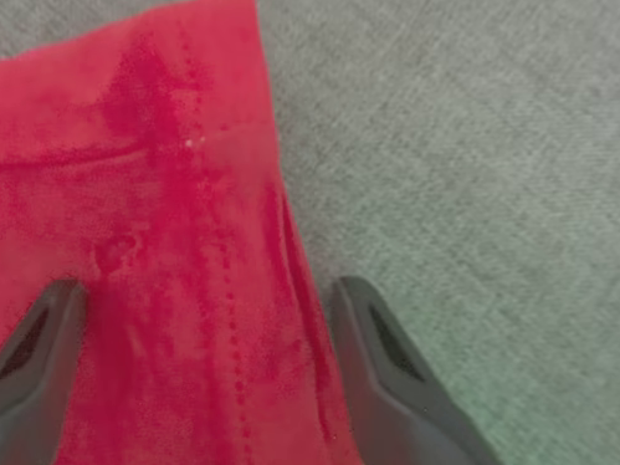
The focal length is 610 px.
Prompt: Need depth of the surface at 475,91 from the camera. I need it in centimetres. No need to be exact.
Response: 13cm from the camera.

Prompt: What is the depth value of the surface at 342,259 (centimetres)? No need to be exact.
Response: Estimated at 12cm.

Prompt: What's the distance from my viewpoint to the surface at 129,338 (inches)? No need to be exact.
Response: It's about 4in away.

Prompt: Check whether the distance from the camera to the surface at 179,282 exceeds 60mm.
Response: yes

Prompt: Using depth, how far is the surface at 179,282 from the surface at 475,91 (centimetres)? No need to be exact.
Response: Just about 7cm.

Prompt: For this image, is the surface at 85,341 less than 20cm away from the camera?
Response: yes

